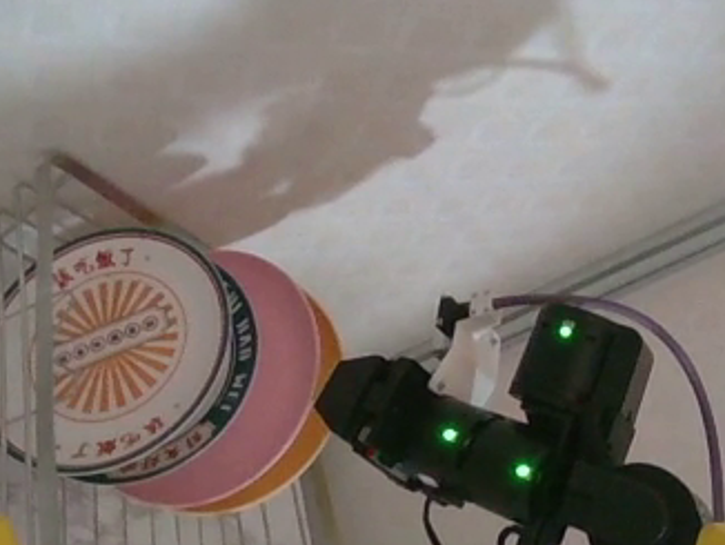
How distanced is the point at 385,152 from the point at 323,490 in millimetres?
458

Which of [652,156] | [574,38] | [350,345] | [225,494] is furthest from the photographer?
[350,345]

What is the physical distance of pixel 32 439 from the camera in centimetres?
54.4

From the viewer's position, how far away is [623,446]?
0.50 meters

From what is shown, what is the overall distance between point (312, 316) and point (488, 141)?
20.7cm

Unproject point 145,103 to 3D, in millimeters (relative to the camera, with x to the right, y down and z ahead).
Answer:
(-147, -114, 591)

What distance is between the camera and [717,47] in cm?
66.2

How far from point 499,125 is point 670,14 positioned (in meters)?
0.14

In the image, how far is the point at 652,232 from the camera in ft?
2.88

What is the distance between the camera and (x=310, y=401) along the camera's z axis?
0.60 metres

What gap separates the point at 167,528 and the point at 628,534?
0.41m

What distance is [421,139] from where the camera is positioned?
2.230 ft

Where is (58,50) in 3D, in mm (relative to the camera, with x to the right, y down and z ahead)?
(-189, -138, 540)

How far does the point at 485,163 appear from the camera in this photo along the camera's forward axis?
0.72 m

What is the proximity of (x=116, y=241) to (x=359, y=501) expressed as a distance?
0.47 m

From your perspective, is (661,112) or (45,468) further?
(661,112)

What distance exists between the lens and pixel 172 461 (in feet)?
1.80

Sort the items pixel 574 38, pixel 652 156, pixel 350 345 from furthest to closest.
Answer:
pixel 350 345 > pixel 652 156 > pixel 574 38

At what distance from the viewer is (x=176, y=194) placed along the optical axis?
0.68 metres

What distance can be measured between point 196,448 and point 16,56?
270 millimetres

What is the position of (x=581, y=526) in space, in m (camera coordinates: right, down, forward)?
(0.114, 0.132, 0.452)

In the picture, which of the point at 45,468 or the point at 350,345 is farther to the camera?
the point at 350,345

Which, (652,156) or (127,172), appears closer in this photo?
(127,172)
